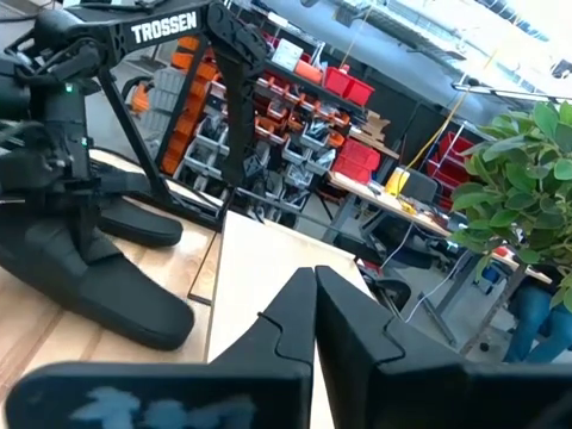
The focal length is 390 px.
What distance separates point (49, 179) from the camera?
14.56 inches

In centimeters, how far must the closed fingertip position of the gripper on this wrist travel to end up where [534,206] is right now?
33.8

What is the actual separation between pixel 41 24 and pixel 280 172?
1.883 meters

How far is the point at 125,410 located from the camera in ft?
0.112

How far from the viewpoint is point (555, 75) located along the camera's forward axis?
3.881 meters

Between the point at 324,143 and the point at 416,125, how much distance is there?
6.901ft

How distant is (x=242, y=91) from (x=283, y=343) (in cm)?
60.3

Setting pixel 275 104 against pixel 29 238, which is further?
pixel 275 104

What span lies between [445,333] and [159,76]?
2.477 metres

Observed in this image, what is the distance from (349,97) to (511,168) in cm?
184.1

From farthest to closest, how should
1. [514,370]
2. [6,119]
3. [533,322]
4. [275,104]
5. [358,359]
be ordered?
[533,322], [275,104], [6,119], [358,359], [514,370]

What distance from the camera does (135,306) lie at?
16.93 inches

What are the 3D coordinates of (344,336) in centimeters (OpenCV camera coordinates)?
(1.1, 2.3, 7.2)

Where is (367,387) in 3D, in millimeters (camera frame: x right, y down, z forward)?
(13, 28, 61)

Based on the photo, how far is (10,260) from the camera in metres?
0.388

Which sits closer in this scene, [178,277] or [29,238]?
[29,238]

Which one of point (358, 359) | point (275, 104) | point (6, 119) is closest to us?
point (358, 359)

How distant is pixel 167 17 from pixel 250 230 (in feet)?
0.916

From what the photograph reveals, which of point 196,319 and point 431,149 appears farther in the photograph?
point 431,149

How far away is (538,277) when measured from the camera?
8.415 ft

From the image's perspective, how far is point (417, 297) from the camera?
280.1cm

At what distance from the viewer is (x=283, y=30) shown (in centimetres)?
345.0

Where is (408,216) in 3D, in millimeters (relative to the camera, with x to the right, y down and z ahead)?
(741, 11, 2348)

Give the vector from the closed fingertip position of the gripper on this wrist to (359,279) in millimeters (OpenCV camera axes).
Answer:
(89, 67, 399)

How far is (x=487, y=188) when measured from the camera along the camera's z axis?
0.420m

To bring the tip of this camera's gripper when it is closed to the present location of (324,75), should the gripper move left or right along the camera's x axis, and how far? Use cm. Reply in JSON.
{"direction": "right", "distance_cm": 20.1}

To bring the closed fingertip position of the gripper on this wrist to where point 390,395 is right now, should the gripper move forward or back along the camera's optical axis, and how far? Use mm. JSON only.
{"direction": "back", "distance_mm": 57}
